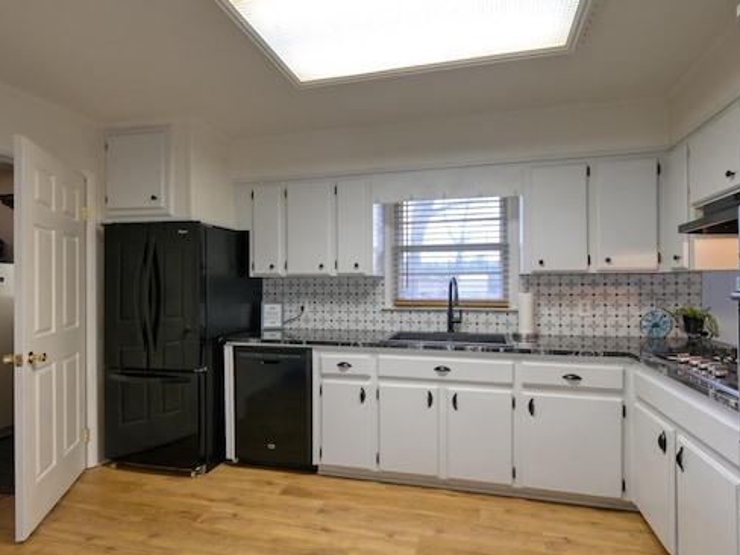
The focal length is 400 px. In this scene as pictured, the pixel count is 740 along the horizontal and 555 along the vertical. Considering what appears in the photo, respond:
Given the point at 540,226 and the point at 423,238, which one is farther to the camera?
the point at 423,238

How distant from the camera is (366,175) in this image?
2971 millimetres

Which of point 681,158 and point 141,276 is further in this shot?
point 141,276

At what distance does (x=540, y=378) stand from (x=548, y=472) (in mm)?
540

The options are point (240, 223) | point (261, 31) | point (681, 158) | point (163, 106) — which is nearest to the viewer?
point (261, 31)

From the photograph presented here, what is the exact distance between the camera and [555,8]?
1.52 m

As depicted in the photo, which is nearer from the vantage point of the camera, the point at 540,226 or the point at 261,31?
the point at 261,31

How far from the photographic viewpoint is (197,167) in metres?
2.93

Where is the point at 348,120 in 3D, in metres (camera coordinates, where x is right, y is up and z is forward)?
(-0.14, 1.12, 2.88)

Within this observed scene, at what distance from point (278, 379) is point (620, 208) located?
8.25ft

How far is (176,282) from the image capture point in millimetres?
2786

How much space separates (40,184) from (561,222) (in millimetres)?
3045

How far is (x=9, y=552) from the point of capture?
1993mm

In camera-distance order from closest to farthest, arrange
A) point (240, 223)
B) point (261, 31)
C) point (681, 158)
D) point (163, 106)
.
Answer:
point (261, 31) → point (681, 158) → point (163, 106) → point (240, 223)

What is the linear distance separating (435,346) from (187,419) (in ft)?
5.75

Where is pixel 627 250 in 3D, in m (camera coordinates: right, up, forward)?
(1.64, 0.17, 2.41)

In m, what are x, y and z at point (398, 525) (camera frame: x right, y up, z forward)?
(0.16, -1.32, 2.07)

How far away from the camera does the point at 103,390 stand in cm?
296

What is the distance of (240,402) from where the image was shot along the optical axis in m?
2.84

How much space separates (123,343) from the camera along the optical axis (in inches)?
113

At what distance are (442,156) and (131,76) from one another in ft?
6.31

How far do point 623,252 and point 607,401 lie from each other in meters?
0.95

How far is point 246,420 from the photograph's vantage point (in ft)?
9.25
